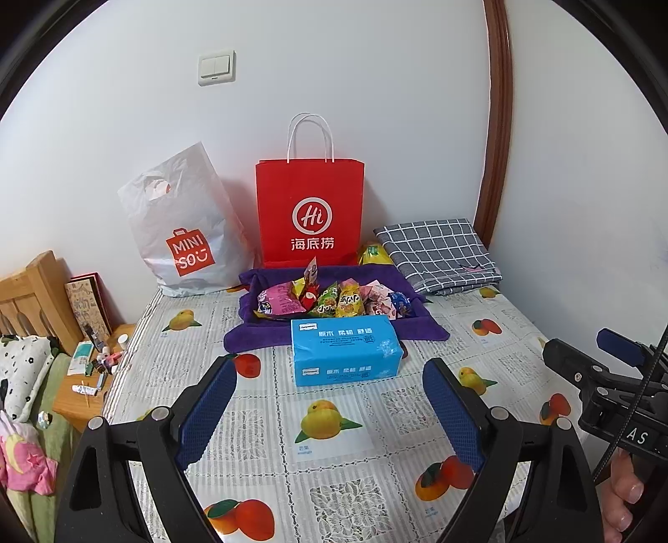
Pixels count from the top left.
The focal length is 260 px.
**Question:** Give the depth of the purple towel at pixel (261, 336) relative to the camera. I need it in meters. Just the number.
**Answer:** 0.400

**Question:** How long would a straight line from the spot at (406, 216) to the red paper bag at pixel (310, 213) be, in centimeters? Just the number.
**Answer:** 31.9

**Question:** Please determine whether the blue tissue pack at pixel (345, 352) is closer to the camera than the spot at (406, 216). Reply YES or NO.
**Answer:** YES.

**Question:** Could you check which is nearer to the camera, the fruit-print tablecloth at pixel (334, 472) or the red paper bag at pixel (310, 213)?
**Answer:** fruit-print tablecloth

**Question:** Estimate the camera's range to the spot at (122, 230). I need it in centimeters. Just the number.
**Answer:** 52.6

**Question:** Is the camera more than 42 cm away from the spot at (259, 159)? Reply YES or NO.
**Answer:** YES.

